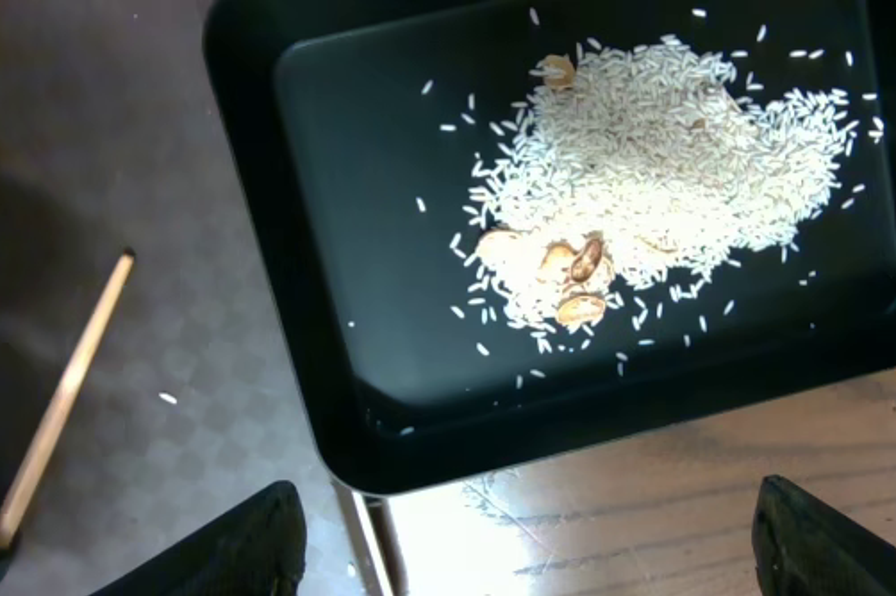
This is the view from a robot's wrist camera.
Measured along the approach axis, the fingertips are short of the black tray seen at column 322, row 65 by 18cm.
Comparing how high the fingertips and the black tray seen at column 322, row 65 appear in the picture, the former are lower.
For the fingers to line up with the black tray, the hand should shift 8cm left.
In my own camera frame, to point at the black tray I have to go up.
